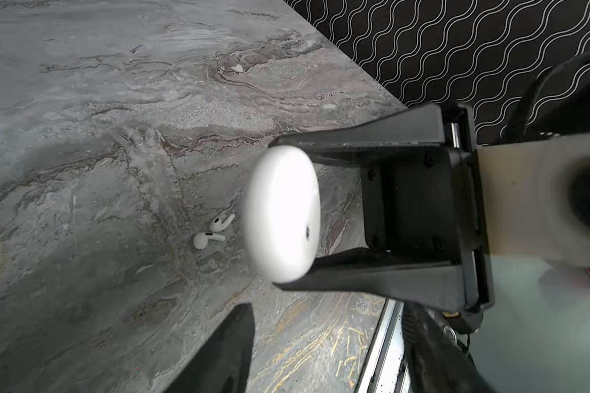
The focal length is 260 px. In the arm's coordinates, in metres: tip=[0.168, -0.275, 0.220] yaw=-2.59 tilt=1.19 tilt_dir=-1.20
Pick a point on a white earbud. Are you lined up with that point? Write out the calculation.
White earbud: pixel (203, 236)
Going straight down, the gripper lands at: (234, 369)
Gap right in the picture ~ -0.058 m
Gap up in the picture ~ 0.108 m
Picture right, in the arm's axes = (cos(yaw), sin(yaw)) = (cos(-2.59), sin(-2.59)) = (-0.852, -0.524)
Picture up, in the arm's axes = (-sin(yaw), cos(yaw)) = (0.524, -0.852)
Move = gap right * picture right + gap up * picture up = -0.058 * (-0.852, -0.524) + 0.108 * (0.524, -0.852) = (0.106, -0.062) m
New position = tip + move = (0.168, -0.275) + (0.106, -0.062) = (0.274, -0.337) m
Length of the move = sqrt(0.106**2 + (-0.062)**2) = 0.123 m
Lined up (within 0.02 m)? 0.123 >= 0.02, so no
